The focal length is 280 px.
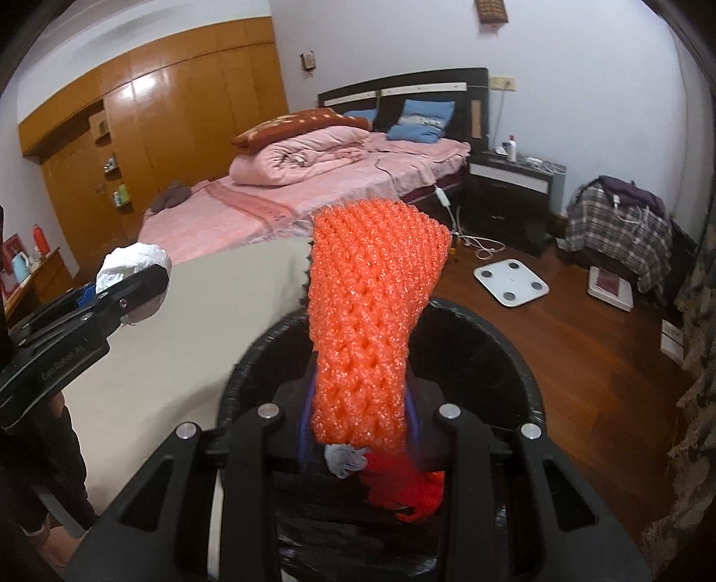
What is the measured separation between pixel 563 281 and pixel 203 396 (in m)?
1.427

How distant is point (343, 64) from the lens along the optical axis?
6.301ft

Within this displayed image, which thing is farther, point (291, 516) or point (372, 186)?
point (372, 186)

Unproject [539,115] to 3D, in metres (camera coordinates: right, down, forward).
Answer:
(1.022, -1.013, 1.055)

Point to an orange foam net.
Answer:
(372, 313)

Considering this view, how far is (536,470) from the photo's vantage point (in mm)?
47

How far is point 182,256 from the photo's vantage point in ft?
2.681

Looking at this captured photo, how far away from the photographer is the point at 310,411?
3.23 inches

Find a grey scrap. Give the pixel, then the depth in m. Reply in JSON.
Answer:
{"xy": [345, 461], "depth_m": 0.294}

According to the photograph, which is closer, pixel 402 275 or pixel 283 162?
pixel 402 275

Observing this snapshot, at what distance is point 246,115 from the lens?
270.9 cm

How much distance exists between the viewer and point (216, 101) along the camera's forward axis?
2372 mm

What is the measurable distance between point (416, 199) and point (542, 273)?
0.743 meters

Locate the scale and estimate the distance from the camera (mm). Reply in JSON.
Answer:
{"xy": [509, 277], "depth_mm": 1130}

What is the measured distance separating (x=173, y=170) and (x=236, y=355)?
10.860ft

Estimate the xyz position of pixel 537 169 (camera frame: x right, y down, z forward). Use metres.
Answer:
(0.855, -0.593, 1.014)

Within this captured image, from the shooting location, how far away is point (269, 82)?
262.4cm

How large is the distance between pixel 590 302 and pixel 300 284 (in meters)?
1.231

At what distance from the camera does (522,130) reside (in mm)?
1196

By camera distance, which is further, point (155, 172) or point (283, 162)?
point (155, 172)
